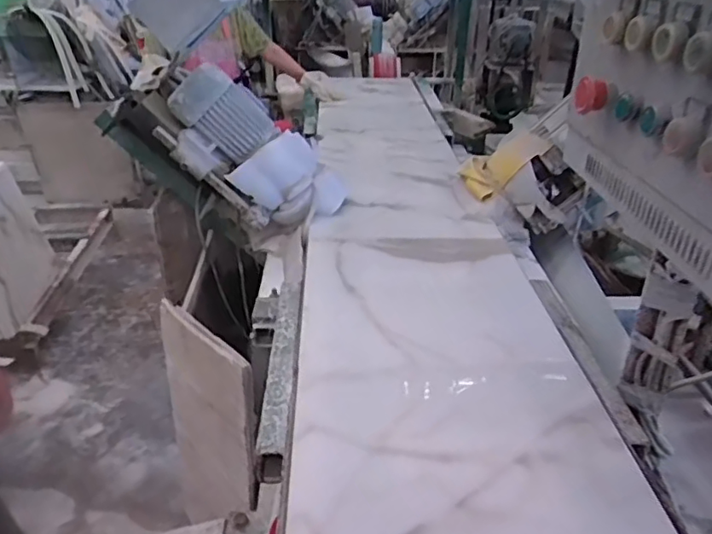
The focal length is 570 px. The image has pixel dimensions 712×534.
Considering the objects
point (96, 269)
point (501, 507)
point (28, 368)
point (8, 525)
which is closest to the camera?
point (501, 507)

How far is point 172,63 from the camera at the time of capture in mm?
1401

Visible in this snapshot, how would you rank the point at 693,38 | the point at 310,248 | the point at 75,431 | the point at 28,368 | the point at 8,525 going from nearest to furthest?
1. the point at 693,38
2. the point at 8,525
3. the point at 310,248
4. the point at 75,431
5. the point at 28,368

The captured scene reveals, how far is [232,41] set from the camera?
7.090ft

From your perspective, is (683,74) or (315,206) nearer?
(683,74)

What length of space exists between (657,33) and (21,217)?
2133 mm

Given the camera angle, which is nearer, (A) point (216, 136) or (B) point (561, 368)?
(B) point (561, 368)

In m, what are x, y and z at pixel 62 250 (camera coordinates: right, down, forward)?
(-1.239, -0.070, 2.450)

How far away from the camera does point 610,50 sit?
0.564 metres

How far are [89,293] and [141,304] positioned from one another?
0.281 meters

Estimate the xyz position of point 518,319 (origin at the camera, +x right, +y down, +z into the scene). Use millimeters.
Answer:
(316, 102, 1104)

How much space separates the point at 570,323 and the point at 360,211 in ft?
1.926

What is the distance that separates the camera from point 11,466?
1.721 m

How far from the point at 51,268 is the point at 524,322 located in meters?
1.807

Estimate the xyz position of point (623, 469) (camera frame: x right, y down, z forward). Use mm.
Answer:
(351, 265, 743)

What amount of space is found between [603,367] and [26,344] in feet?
6.003

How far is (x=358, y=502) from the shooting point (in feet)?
2.180

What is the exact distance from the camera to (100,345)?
2.141 m

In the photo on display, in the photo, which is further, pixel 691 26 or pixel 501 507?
pixel 501 507

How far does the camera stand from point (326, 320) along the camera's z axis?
3.340 ft

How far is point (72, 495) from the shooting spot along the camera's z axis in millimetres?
1600

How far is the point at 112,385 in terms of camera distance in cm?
196.6

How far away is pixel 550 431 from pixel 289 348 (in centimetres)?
43.0
